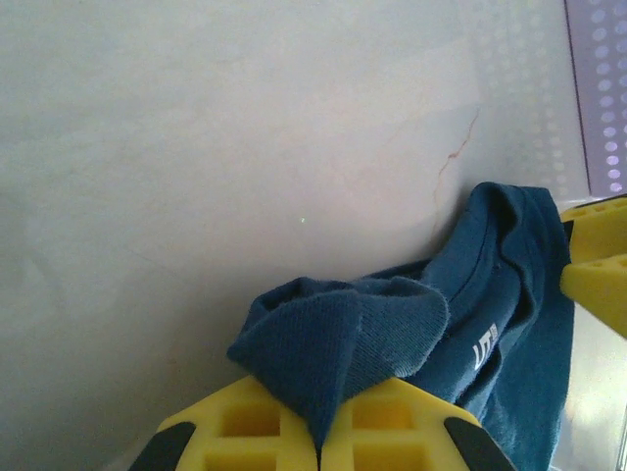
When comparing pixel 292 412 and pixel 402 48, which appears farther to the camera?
pixel 402 48

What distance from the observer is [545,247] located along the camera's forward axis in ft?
0.697

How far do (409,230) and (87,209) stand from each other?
121 mm

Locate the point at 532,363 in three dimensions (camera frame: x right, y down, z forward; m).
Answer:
(0.117, 0.069, 0.204)

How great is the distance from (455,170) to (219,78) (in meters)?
0.132

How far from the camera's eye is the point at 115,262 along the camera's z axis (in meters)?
0.082

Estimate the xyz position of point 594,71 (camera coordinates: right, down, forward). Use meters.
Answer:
(0.253, -0.147, 0.344)

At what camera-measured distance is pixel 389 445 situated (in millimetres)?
58

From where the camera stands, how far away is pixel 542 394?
20.4cm

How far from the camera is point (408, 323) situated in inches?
3.09

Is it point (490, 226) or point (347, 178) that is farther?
point (490, 226)

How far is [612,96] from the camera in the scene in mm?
345

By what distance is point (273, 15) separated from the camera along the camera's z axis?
11.2 centimetres

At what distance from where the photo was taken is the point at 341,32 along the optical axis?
0.133 metres

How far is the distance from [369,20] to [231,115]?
0.077 metres

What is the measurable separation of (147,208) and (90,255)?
15 mm
